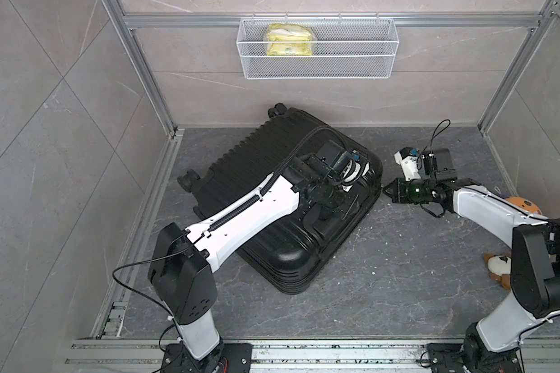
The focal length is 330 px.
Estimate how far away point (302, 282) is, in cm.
75.6
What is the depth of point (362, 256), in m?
0.918
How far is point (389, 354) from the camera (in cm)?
76.7
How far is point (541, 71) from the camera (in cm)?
97.0
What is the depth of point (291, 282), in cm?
74.4
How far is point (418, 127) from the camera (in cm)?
123.5
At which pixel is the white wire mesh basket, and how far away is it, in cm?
(340, 48), 91.3 cm
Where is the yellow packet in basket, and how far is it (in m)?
(275, 32), 0.883 m
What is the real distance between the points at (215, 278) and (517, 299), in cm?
68.9
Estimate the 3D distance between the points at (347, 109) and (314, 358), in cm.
80.0
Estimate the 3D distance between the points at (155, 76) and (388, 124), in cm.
85.1
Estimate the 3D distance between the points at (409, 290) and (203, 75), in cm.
90.6
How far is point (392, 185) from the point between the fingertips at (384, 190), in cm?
4.6
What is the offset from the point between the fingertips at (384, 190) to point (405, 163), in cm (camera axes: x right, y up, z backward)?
4.1, 7.8, 6.7
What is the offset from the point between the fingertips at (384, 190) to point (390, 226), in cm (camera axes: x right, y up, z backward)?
2.5, -10.9, -3.3
